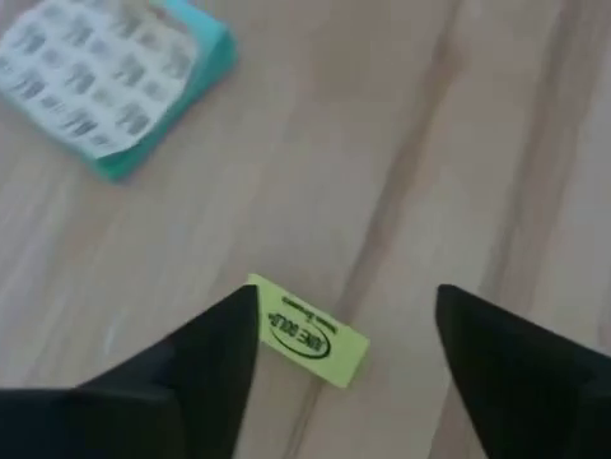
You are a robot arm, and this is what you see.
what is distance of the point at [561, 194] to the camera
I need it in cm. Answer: Depth: 16.5cm.
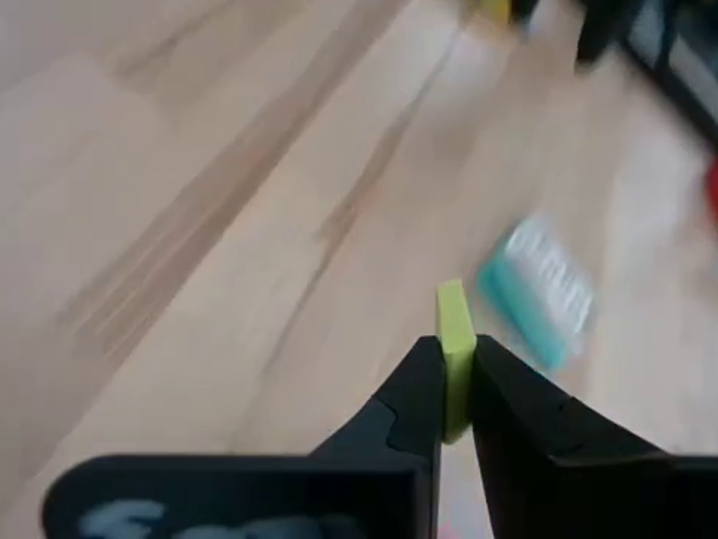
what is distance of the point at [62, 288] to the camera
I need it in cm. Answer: Depth: 18.2cm.
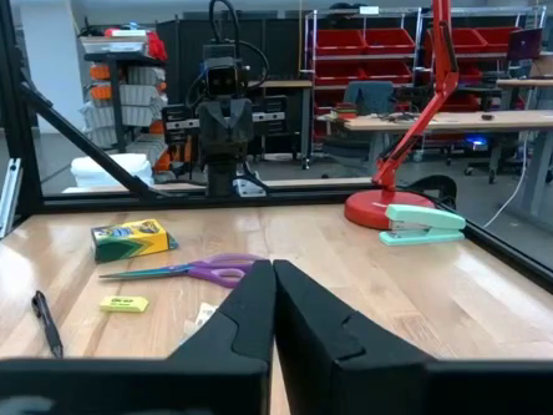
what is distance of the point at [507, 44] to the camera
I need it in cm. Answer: Depth: 464.3cm.
